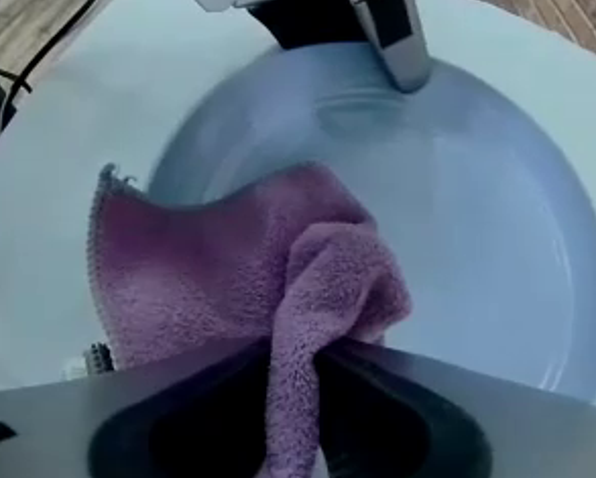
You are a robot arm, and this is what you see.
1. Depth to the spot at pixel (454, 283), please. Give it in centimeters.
15.8
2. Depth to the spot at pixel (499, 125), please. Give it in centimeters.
16.8
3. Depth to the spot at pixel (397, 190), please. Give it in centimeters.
16.9
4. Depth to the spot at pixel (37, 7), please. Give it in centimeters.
119.7
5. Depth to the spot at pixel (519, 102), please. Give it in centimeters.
21.3
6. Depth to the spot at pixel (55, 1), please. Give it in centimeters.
122.0
